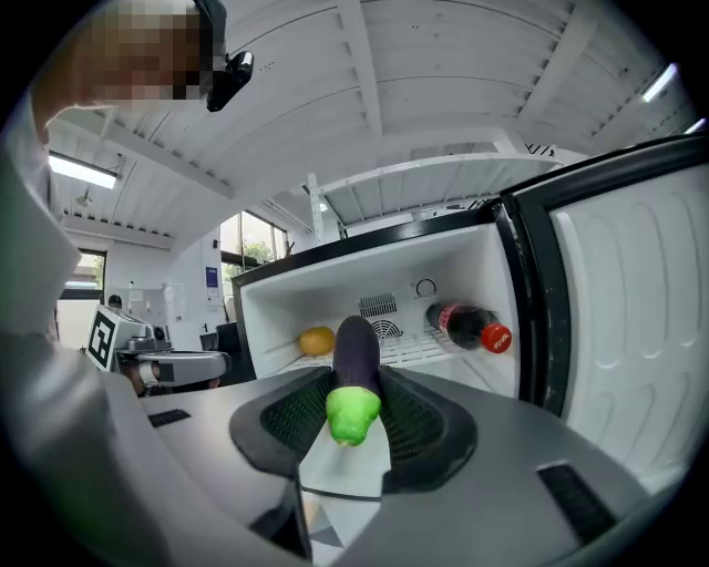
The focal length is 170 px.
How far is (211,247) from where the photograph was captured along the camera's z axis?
9.609 feet

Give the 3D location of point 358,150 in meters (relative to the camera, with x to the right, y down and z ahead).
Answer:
(0.027, -1.367, 1.445)

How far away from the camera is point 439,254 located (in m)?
0.259

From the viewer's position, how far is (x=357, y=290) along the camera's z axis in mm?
407

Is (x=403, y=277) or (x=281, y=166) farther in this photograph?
(x=281, y=166)

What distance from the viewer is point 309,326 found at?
398 mm

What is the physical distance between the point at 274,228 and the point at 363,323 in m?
6.705

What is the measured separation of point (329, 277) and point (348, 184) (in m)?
0.813

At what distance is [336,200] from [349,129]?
43.28 inches

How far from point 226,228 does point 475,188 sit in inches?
197.33

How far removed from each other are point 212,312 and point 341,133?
3.777 meters

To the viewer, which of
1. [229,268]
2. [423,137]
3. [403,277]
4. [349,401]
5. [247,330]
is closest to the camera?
[349,401]

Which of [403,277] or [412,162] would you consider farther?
[412,162]

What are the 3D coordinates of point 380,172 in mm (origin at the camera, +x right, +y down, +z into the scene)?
(140, -626, 834)

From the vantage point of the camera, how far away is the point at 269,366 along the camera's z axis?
25.1cm

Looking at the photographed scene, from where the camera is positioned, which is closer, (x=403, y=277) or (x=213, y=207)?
(x=403, y=277)

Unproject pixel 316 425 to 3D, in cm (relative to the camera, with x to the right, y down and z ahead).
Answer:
(-2.4, 8.7, 8.2)

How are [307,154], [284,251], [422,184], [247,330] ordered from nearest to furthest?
1. [247,330]
2. [422,184]
3. [307,154]
4. [284,251]

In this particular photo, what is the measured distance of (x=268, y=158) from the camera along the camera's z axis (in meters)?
1.488

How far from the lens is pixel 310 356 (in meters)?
0.337

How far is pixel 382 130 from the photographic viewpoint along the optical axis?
4.373 feet

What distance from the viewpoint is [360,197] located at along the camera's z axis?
1063 millimetres

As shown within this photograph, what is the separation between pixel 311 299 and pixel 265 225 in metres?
6.055
